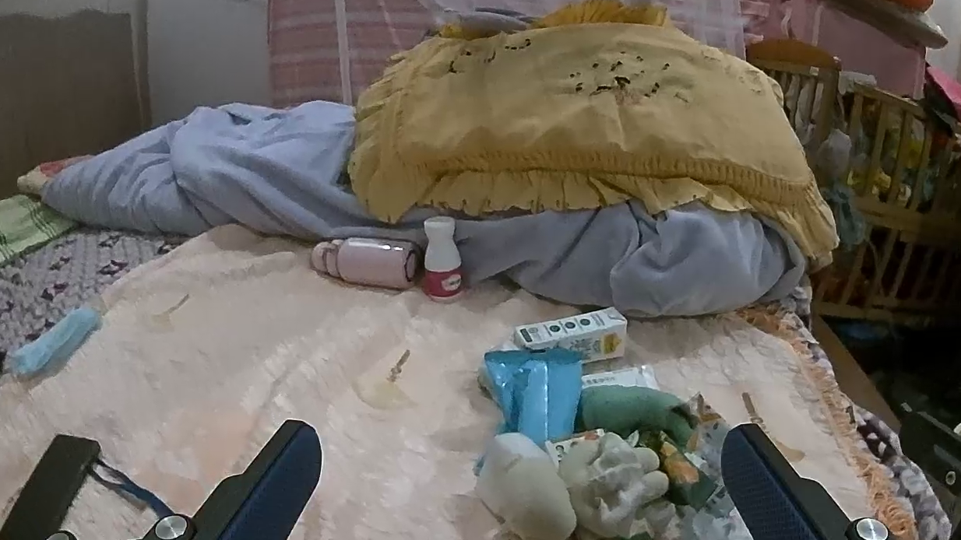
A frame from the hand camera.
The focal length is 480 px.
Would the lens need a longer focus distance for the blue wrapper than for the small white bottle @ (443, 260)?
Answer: no
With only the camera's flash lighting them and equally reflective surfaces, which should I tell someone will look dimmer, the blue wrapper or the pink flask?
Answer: the pink flask
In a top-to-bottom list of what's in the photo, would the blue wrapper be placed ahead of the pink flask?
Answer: no
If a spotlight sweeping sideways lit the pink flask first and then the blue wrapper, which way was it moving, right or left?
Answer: right
